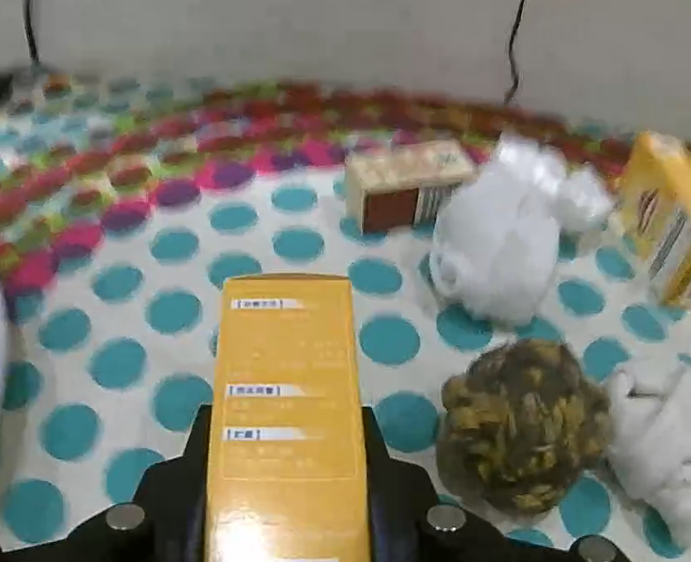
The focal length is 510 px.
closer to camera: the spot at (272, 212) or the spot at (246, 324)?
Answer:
The spot at (246, 324)
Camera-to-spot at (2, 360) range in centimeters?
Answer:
Approx. 15.2 cm
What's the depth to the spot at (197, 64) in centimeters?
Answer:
Approx. 36.7 cm
